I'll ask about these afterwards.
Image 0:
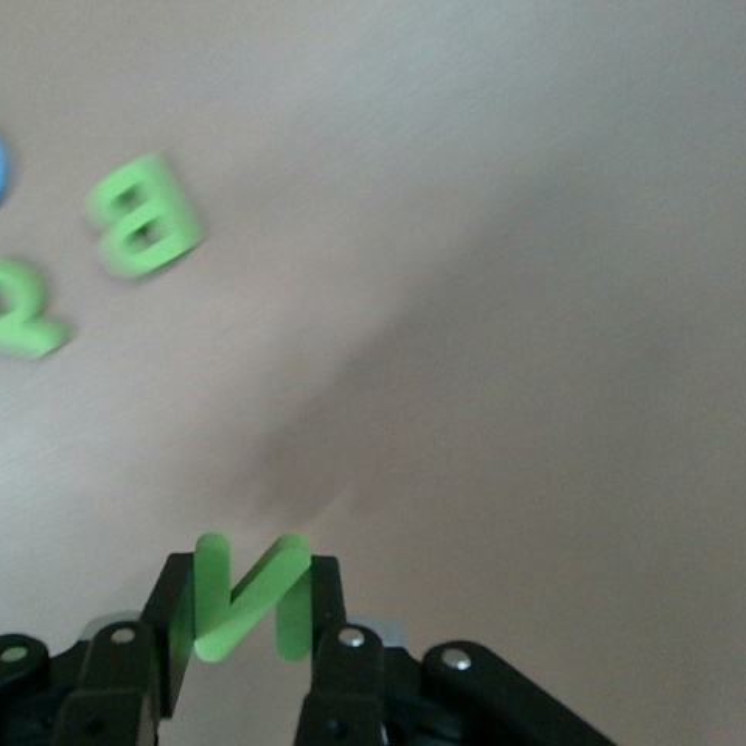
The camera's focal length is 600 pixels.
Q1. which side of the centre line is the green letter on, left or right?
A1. left

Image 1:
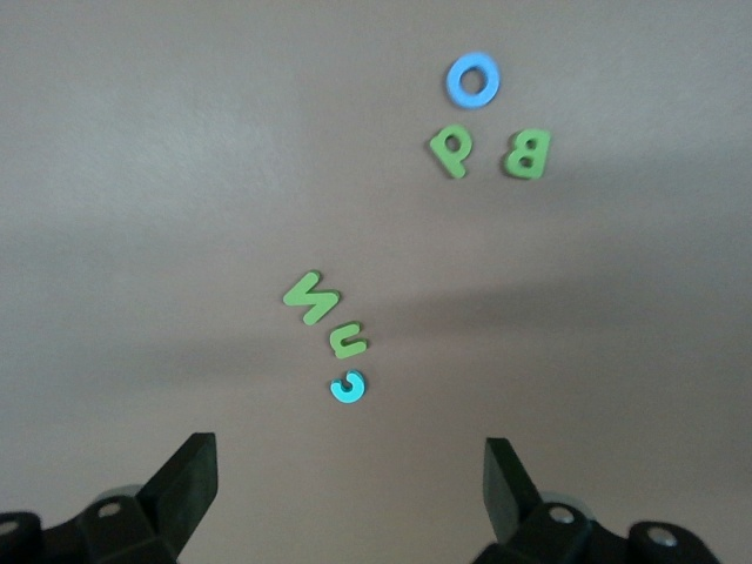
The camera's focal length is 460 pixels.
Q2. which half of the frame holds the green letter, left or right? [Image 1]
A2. right

